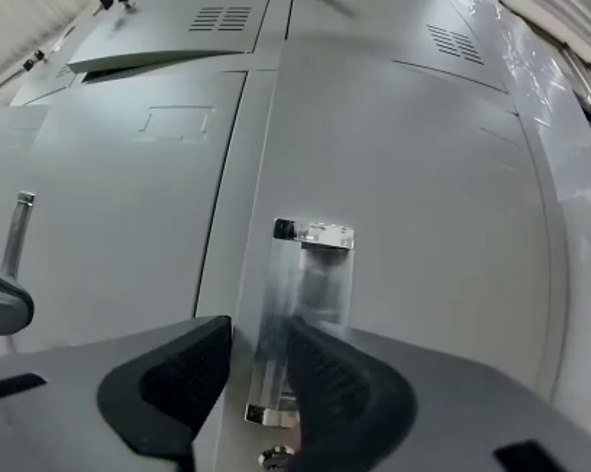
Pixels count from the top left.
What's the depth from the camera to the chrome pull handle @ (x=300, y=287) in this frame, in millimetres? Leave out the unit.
126

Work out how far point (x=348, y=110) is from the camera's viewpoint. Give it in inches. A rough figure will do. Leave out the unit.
6

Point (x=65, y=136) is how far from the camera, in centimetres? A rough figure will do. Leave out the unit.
15

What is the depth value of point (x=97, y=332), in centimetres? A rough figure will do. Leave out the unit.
12

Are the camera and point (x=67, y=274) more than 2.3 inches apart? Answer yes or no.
Yes

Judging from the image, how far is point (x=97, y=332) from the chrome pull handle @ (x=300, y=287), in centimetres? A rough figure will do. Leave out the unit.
16

